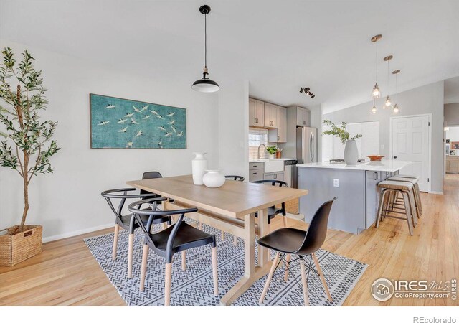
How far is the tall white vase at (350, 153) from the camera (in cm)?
325.0
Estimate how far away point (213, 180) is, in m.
2.072
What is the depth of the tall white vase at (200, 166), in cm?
224.0
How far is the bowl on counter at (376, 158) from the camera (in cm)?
379.7
